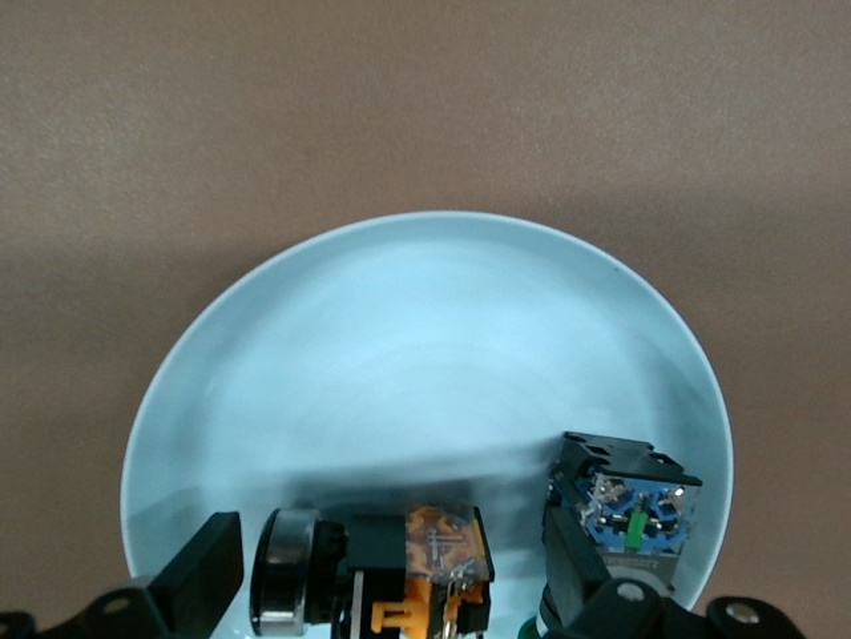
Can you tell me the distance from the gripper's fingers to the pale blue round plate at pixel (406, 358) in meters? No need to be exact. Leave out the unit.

0.05

